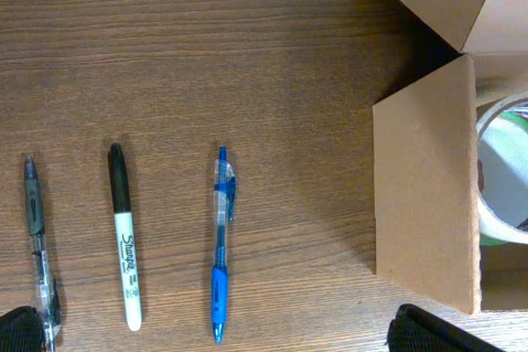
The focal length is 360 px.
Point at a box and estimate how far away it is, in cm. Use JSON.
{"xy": [512, 33], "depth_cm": 18.1}
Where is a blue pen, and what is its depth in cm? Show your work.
Location: (225, 187)
Edges: (220, 342), (225, 150)
Size in the image = sqrt((225 - 220)^2 + (342 - 150)^2) = 192 px
True size: about 14.2 cm
Depth = focal length * true size / size in the image = 360 * 14.2 / 192 = 26.6 cm
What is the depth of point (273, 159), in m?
0.27
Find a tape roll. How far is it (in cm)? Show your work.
Location: (526, 125)
Edges: (525, 92), (525, 243)
Size in the image = 243 - 92 = 151 px
True size: about 8.8 cm
Depth = focal length * true size / size in the image = 360 * 8.8 / 151 = 21.0 cm
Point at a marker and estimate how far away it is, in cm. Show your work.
Location: (117, 164)
Edges: (115, 143), (135, 330)
Size in the image = sqrt((135 - 115)^2 + (330 - 143)^2) = 188 px
True size: about 13.7 cm
Depth = focal length * true size / size in the image = 360 * 13.7 / 188 = 26.2 cm
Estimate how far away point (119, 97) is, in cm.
27.0
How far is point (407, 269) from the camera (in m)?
0.23
